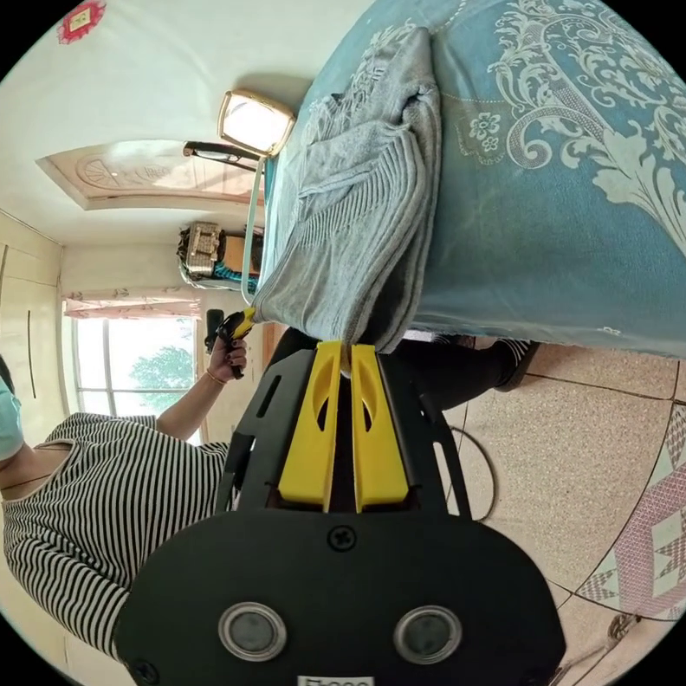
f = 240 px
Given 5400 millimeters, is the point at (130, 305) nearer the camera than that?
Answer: Yes
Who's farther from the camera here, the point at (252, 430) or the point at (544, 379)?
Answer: The point at (544, 379)
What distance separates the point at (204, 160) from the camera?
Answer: 1220 millimeters
